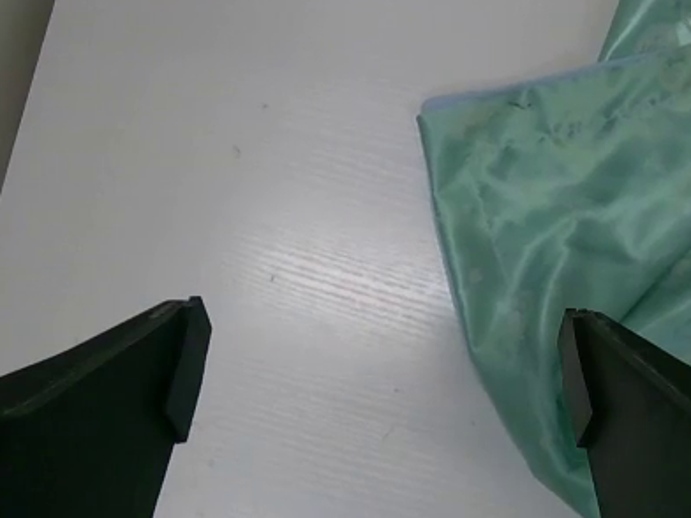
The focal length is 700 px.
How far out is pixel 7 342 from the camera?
46.5cm

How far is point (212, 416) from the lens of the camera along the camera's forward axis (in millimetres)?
425

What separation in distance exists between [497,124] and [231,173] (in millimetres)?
165

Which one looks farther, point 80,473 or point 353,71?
point 353,71

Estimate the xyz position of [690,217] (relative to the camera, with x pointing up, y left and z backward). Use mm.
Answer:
(22, -187, -359)

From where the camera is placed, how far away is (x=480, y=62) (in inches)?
15.70

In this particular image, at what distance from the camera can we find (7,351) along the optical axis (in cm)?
46.4

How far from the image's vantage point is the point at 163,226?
443 millimetres

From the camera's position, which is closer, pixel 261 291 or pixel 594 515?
pixel 594 515

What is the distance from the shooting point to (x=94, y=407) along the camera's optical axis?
0.109 meters

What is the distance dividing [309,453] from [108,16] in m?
0.309

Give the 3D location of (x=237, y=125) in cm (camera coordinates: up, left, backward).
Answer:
(8.3, 6.6, -43.5)

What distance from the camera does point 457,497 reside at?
381 millimetres

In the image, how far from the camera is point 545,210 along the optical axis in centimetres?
37.7

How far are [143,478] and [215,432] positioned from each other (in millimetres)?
305

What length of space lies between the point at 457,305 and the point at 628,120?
14.0cm

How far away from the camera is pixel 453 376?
389 mm

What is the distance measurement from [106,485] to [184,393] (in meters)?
0.037

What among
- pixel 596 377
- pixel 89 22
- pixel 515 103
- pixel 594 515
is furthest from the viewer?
pixel 89 22

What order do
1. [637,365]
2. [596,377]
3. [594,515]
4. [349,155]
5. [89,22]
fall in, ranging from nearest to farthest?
[637,365], [596,377], [594,515], [349,155], [89,22]

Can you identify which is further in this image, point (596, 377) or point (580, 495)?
point (580, 495)

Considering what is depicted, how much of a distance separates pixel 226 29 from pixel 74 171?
135 millimetres

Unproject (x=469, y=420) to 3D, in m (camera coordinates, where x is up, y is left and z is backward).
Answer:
(-0.090, -0.070, -0.384)
